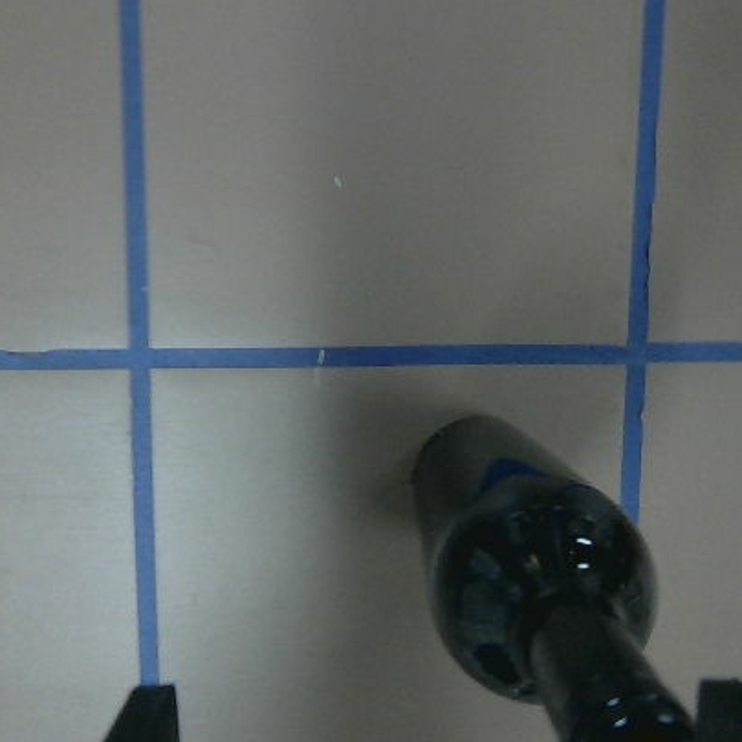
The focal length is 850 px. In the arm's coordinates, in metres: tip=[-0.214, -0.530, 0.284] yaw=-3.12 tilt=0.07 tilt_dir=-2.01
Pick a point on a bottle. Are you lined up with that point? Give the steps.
Bottle: pixel (541, 590)
Spot straight below the gripper: (378, 476)
Offset right in the picture: about 0.044 m
Offset up in the picture: about -0.009 m
Picture right, in the arm's axes = (cos(yaw), sin(yaw)) = (cos(-3.12), sin(-3.12)) = (-1.000, -0.022)
Picture up, in the arm's axes = (-sin(yaw), cos(yaw)) = (0.022, -1.000)
Move = offset right * picture right + offset up * picture up = 0.044 * (-1.000, -0.022) + (-0.009) * (0.022, -1.000) = (-0.044, 0.008) m
Goal = tip + move = (-0.214, -0.530) + (-0.044, 0.008) = (-0.258, -0.522) m
Distance to move = sqrt((-0.044)^2 + 0.008^2) = 0.045 m
Lined up (within 0.02 m)? 0.045 >= 0.02, so no
